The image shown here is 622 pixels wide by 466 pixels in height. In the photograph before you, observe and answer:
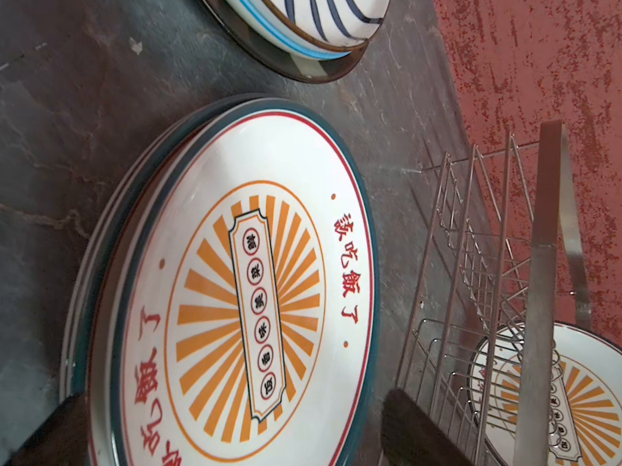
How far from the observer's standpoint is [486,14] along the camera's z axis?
485mm

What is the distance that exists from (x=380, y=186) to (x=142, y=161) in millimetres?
252

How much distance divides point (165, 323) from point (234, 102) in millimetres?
83

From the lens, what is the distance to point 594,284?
2.345ft

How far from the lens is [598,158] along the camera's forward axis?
1.849ft

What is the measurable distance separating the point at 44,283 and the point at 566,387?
0.533 metres

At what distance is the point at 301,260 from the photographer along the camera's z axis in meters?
0.210

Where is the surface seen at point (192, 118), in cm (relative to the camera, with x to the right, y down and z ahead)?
(-4.5, -4.0, 13.8)

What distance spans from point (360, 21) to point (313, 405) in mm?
213

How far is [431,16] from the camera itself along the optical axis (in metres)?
0.455

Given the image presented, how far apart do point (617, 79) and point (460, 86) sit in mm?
153

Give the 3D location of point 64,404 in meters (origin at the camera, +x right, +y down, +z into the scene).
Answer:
(-0.056, 0.036, 0.082)

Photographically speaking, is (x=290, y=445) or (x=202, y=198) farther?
(x=290, y=445)

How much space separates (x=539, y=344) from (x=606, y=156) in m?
0.406

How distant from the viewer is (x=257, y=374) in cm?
18.2

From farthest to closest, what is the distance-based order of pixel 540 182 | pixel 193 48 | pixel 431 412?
pixel 431 412 > pixel 540 182 > pixel 193 48

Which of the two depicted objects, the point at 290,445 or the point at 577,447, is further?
the point at 577,447

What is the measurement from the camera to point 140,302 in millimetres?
118

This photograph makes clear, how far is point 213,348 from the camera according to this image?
157mm

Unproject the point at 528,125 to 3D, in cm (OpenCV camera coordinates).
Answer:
(27.4, -13.6, 56.3)

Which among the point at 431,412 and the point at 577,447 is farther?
the point at 577,447

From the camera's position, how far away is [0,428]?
0.369ft

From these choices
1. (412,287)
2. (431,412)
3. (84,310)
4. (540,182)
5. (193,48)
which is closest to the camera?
(84,310)
